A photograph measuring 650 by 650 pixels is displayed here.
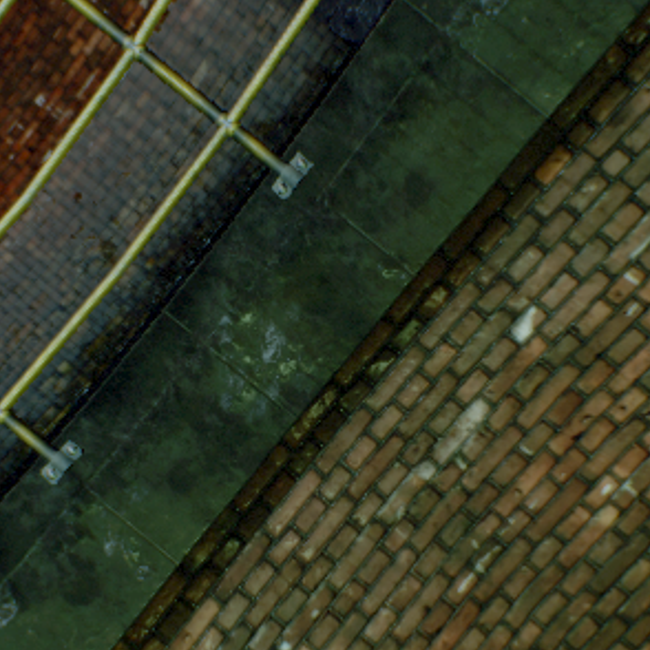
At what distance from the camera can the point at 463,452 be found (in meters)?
3.13

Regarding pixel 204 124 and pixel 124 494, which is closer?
pixel 124 494

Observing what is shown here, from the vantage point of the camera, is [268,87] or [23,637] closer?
[23,637]

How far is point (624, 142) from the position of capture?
288 cm

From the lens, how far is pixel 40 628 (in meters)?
2.53

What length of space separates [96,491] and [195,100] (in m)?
1.56

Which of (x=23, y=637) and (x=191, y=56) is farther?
(x=191, y=56)

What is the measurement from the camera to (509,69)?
2.61 meters

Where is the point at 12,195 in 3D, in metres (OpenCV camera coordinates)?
(-2.79, -1.12, 6.23)

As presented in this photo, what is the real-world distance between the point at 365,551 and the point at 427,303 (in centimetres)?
113

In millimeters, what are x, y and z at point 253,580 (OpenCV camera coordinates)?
(-324, 1138, 3035)

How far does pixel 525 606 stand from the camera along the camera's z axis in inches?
124

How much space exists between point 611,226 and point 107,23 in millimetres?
2130

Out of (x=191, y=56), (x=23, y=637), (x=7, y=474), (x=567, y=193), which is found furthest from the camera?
(x=191, y=56)

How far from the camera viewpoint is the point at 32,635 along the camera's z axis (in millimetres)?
2516

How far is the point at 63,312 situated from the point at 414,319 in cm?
407

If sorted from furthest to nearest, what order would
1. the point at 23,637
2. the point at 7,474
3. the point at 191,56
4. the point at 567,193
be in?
the point at 191,56
the point at 7,474
the point at 567,193
the point at 23,637

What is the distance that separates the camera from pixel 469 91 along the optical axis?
2645 millimetres

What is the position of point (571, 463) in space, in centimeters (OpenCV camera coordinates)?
(107, 62, 312)

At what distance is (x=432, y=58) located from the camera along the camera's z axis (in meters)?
2.64

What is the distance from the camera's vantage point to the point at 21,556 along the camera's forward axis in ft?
8.48

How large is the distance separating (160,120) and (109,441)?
4207 millimetres

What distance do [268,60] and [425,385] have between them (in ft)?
4.82
